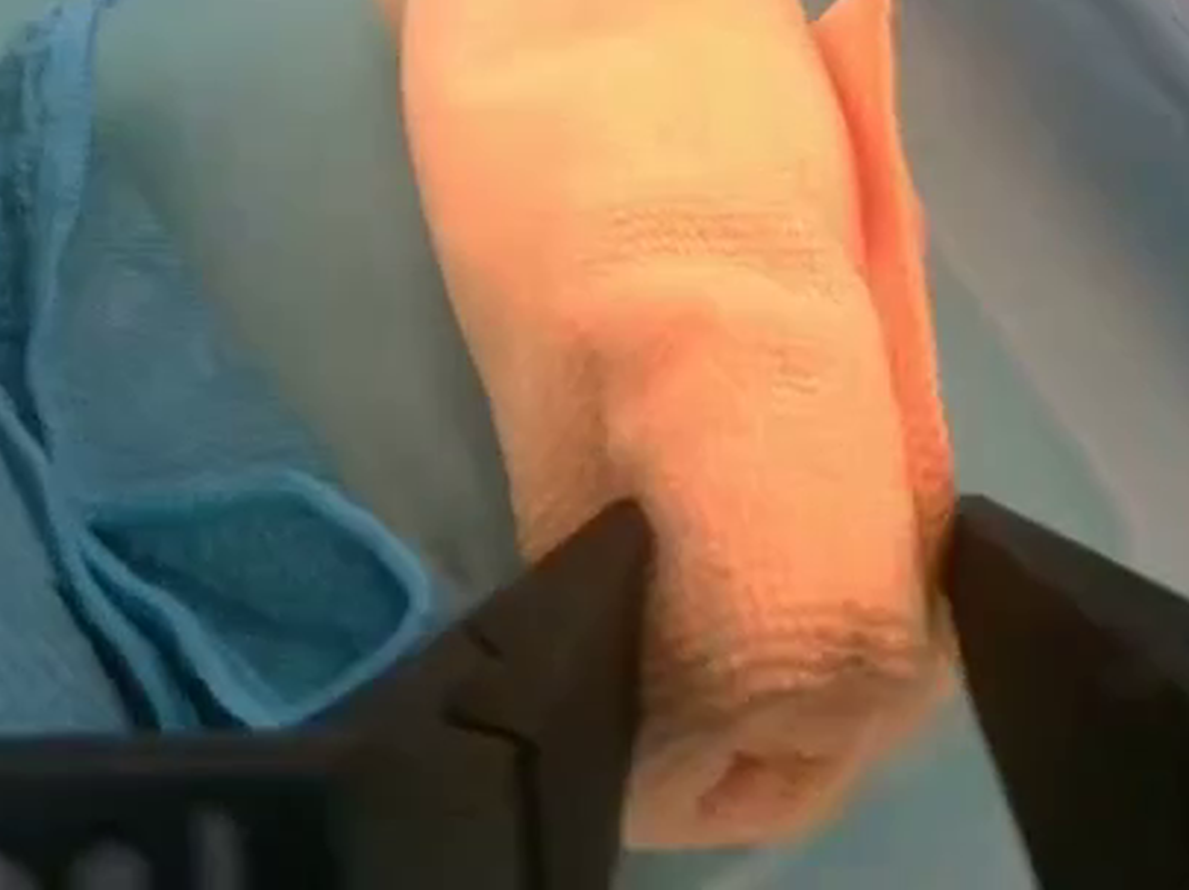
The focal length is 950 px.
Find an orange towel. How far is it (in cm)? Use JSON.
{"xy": [676, 362], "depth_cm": 10.3}
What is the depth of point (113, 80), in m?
0.17
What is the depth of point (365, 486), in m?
0.15
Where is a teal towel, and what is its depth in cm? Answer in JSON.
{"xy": [42, 421], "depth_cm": 12.9}
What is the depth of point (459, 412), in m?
0.16
